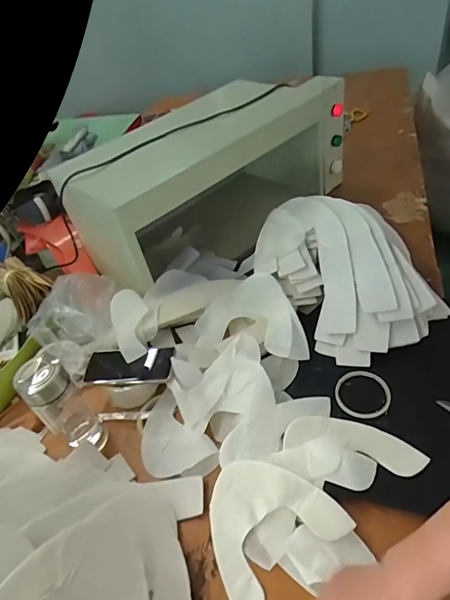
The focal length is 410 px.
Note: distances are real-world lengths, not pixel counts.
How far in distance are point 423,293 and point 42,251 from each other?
890mm

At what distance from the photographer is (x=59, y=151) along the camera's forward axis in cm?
139.0

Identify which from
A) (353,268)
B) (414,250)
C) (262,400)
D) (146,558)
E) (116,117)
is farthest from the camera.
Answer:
(116,117)

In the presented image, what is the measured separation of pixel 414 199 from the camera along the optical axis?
3.404ft

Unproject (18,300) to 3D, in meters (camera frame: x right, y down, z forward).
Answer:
(-0.424, 0.000, 0.846)

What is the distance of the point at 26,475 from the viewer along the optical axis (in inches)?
23.19

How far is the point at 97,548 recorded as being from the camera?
1.601 feet

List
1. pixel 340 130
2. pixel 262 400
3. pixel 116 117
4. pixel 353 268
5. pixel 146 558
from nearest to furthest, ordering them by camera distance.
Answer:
pixel 146 558, pixel 262 400, pixel 353 268, pixel 340 130, pixel 116 117

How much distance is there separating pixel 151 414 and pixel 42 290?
38.2 centimetres

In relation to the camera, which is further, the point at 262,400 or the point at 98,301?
the point at 98,301

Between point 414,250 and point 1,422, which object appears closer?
point 1,422

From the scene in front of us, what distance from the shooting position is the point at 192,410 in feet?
2.271

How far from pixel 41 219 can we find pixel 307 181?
0.703 meters

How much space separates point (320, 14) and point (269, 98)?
1.589 m

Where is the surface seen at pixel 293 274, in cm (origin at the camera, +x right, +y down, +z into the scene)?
(13.0, -4.8, 78.0)

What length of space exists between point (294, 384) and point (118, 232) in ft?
1.395

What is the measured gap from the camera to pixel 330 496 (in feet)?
1.854

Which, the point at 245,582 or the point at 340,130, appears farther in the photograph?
the point at 340,130

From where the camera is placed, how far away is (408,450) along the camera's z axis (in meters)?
0.588

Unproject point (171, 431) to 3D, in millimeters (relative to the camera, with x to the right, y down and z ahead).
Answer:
(-88, 216, 679)

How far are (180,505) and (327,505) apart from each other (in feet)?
0.687

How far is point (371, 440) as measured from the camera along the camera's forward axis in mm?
606

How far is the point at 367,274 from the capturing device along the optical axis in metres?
0.728
